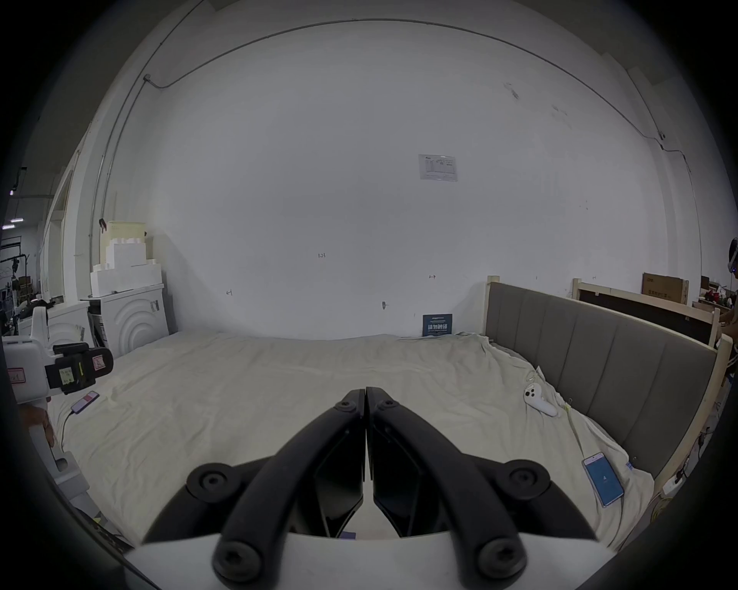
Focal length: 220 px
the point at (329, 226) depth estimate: 114.0 centimetres.
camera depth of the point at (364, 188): 110.4 centimetres.
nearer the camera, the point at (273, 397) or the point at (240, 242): The point at (273, 397).
